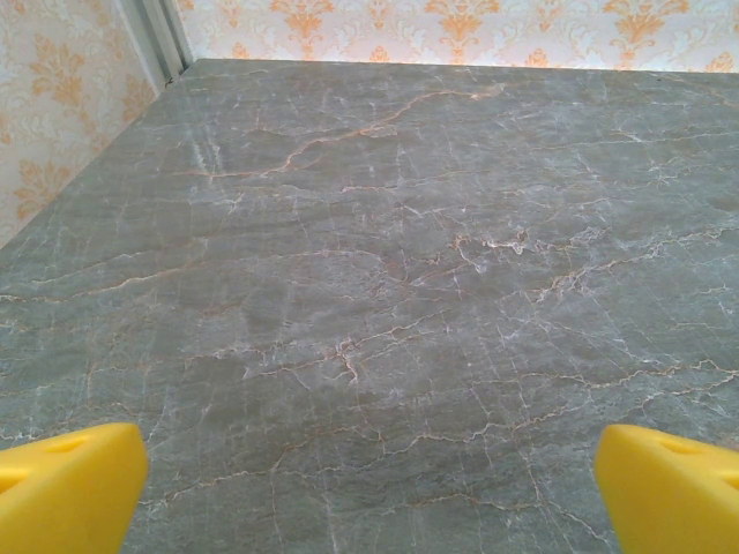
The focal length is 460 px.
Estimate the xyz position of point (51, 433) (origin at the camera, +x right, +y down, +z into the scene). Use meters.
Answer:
(-0.132, 0.066, 0.190)

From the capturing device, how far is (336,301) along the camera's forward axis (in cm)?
22.6

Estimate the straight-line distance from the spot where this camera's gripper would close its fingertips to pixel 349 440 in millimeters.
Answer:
90

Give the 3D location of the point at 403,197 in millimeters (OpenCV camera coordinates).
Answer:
(24, -49, 275)

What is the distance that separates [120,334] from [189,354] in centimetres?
4.2

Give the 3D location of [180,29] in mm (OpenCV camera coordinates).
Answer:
(-182, -247, 447)

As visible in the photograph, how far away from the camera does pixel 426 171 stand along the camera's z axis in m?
0.292

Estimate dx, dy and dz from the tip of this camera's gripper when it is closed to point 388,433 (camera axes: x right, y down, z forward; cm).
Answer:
(0.9, 2.7, 8.6)

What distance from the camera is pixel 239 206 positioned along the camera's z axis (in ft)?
0.928

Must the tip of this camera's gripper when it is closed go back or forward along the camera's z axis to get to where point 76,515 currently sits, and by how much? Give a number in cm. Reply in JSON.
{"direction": "back", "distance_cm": 1.9}

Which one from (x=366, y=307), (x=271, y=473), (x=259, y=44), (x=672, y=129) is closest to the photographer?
(x=271, y=473)

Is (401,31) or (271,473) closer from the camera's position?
(271,473)

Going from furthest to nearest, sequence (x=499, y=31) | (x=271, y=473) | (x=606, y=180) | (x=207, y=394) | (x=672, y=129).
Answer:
(x=499, y=31), (x=672, y=129), (x=606, y=180), (x=207, y=394), (x=271, y=473)

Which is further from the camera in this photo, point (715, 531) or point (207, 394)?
point (207, 394)

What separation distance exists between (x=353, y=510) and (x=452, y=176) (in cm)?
20.2

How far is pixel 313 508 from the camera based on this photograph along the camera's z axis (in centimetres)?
16.3

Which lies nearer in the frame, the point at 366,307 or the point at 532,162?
the point at 366,307

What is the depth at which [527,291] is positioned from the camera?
221 mm

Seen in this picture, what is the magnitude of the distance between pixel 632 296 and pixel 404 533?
15.0cm

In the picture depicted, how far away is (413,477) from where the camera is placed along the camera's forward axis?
0.549ft

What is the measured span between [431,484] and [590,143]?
246 millimetres

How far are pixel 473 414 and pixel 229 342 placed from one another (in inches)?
4.55

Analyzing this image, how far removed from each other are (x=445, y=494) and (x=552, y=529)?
0.121 feet

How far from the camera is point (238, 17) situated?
16.93 inches

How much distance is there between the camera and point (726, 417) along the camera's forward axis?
0.173 metres

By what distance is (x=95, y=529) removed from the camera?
79 mm

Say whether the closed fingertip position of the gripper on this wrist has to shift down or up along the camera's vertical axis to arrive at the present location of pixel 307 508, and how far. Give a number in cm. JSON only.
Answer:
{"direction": "down", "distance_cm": 4.9}
